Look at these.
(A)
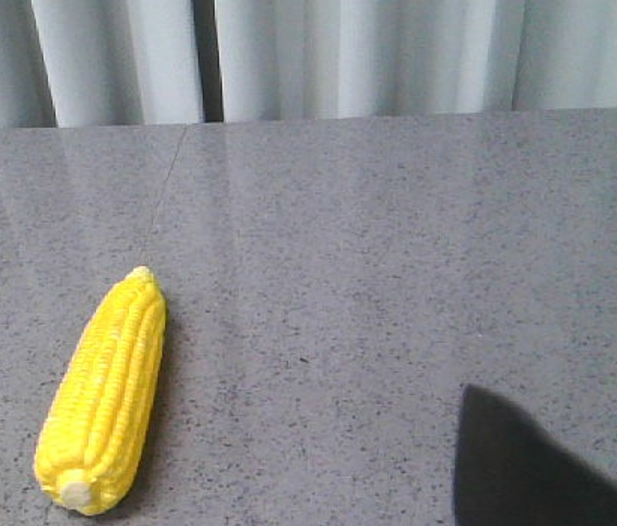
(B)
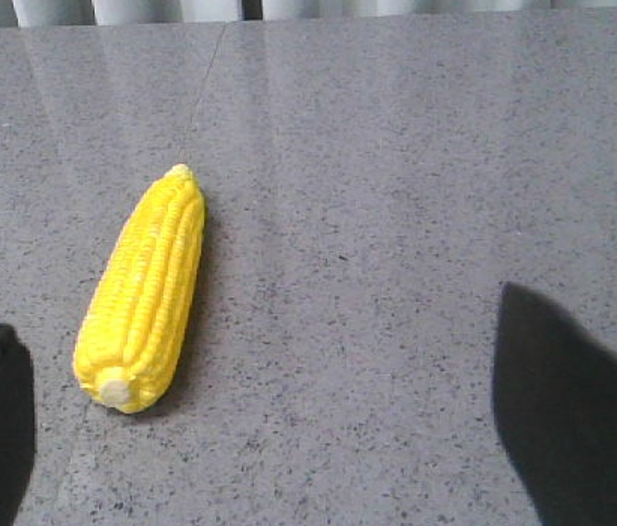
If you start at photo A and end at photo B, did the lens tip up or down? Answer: Down.
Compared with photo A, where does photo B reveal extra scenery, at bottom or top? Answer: Bottom.
